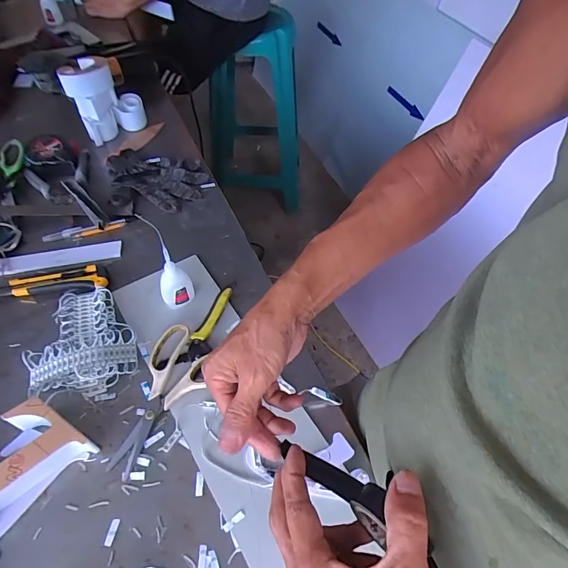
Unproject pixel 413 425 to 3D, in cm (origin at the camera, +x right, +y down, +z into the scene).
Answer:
(9.6, 10.5, 29.8)

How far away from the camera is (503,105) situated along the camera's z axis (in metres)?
0.299

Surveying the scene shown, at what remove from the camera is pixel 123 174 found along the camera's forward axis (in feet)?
2.426

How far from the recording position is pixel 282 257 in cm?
169.5

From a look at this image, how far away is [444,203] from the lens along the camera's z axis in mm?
393

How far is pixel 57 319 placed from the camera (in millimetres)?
555

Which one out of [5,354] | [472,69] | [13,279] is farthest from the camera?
[472,69]

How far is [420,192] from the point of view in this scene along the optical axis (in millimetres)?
378

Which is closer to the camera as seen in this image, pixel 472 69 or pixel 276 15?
pixel 472 69

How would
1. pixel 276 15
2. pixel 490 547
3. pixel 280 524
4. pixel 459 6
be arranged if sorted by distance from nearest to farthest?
pixel 490 547
pixel 280 524
pixel 459 6
pixel 276 15

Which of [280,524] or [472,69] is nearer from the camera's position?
[280,524]

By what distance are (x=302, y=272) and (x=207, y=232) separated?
37.9 cm

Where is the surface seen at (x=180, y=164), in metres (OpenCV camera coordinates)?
(-0.195, -0.225, 0.764)

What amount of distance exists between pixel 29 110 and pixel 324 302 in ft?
2.805

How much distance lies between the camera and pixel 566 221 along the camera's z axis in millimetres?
211

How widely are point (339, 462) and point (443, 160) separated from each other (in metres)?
0.343

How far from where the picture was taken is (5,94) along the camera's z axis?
869 mm

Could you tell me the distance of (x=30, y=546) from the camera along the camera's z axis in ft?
1.373

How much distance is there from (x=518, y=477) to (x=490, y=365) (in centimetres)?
6.6

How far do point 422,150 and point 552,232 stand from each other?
0.188m

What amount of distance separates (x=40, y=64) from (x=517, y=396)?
95.0 cm

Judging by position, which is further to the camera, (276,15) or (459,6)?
(276,15)

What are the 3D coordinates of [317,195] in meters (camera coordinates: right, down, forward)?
(0.166, -0.439, 2.007)
